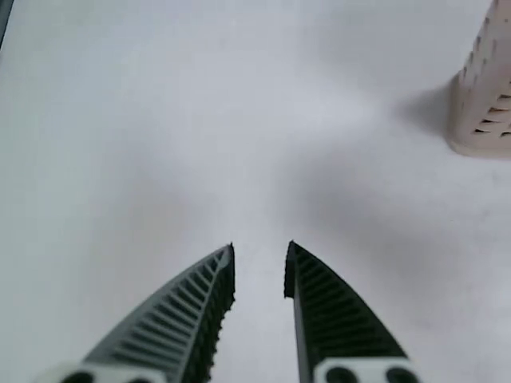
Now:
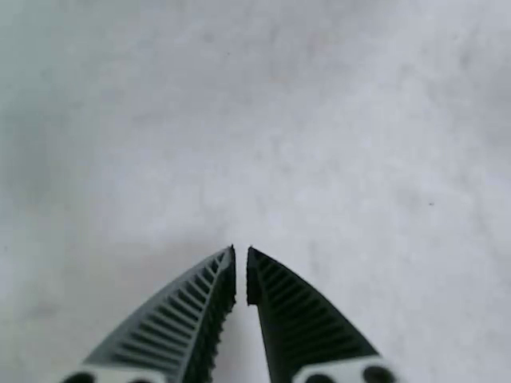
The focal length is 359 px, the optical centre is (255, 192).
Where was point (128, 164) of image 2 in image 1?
[373, 265]
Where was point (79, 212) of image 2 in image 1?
hidden
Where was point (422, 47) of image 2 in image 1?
out of view
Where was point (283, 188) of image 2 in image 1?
[474, 312]
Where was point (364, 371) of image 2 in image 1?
on the gripper
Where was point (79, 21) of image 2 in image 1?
[355, 165]
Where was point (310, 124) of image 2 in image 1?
[501, 277]
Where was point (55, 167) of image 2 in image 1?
[326, 252]
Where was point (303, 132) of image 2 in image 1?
[495, 281]
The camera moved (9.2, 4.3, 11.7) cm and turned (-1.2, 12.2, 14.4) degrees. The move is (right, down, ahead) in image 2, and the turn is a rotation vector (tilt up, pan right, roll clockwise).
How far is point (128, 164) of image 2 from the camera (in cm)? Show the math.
Same point in image 1: (373, 265)
Lens distortion: small
With the camera's turn undone = (373, 265) rotated by (1.2, -12.2, -14.4) degrees = (306, 233)
Shift in x = 306 - 128 = 178 px
Pixels from centre = 306 - 255 = 51 px
Depth = (focal length * move right - pixels from centre * move ahead) / shift = (359 * 9.2 - 51 * 11.7) / 178 = (3302.8 - 596.7) / 178 = 2706.1 / 178 = 15.2 cm
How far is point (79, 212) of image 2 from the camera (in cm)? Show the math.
Same point in image 1: hidden, so can't triangulate
Depth ≈ 15.5 cm
